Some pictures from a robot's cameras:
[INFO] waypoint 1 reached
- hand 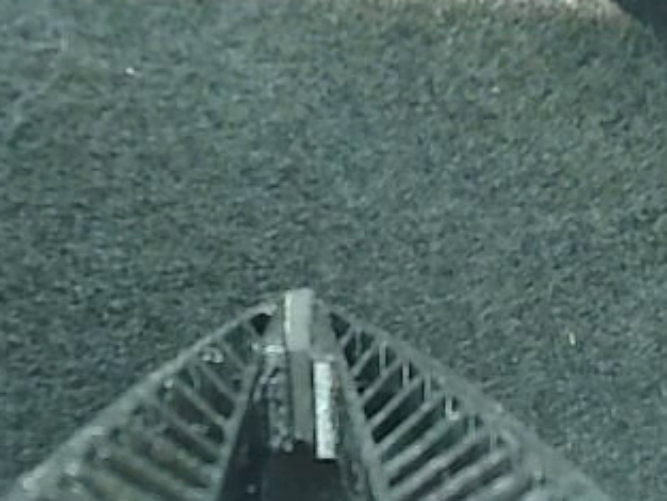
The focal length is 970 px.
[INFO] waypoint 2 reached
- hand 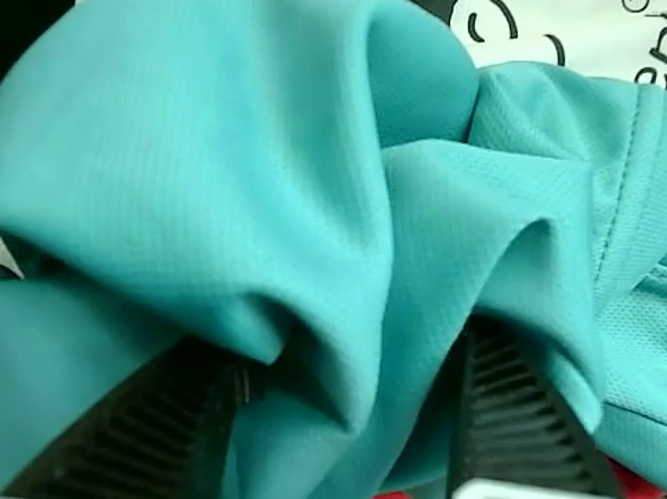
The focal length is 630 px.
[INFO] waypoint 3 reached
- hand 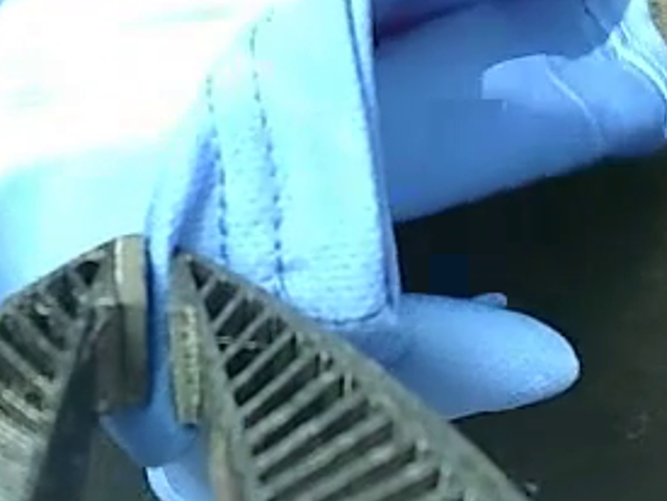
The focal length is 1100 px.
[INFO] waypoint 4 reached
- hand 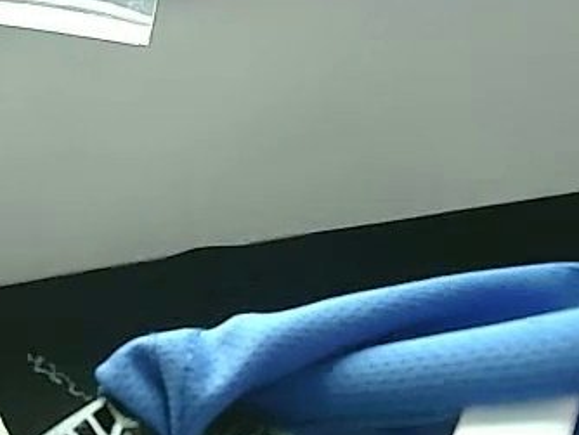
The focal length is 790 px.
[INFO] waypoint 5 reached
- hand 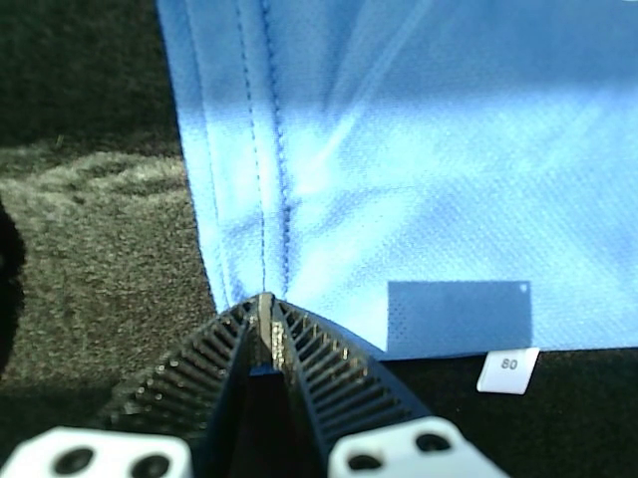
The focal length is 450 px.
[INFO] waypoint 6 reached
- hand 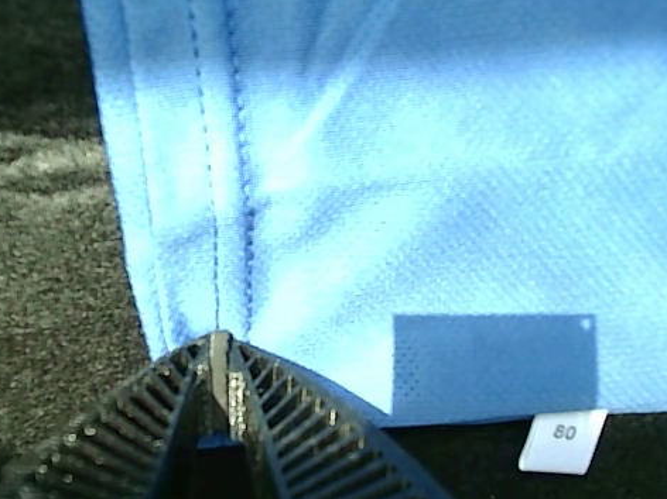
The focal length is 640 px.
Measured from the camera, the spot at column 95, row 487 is 3.3 inches away.
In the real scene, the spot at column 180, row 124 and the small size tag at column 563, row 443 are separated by 4.2 inches, point to point.
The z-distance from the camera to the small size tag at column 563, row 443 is 5.8 inches.
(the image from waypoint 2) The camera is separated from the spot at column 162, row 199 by 3.8 inches.
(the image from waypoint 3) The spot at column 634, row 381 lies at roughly 11.9 inches from the camera.
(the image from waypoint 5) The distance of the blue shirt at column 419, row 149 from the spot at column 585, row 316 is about 2.8 inches.
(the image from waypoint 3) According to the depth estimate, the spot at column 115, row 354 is 5.1 inches from the camera.
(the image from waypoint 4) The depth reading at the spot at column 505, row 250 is 26.9 inches.
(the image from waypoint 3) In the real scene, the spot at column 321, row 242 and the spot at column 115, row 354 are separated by 1.5 inches, point to point.
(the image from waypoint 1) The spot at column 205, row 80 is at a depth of 5.4 inches.
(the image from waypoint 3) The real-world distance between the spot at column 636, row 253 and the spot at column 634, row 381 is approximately 1.3 inches.
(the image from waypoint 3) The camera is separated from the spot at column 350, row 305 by 6.1 inches.
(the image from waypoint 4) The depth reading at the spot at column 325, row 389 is 5.1 inches.
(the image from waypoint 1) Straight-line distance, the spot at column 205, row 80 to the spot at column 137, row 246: 1.0 inches.
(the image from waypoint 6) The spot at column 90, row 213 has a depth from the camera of 5.0 inches.
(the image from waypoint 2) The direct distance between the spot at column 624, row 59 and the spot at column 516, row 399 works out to 6.2 inches.
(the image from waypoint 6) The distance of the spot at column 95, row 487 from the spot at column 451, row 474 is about 3.5 inches.
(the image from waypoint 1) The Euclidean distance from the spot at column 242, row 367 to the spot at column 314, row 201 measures 1.2 inches.
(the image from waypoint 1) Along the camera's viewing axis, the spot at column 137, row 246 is 5.5 inches out.
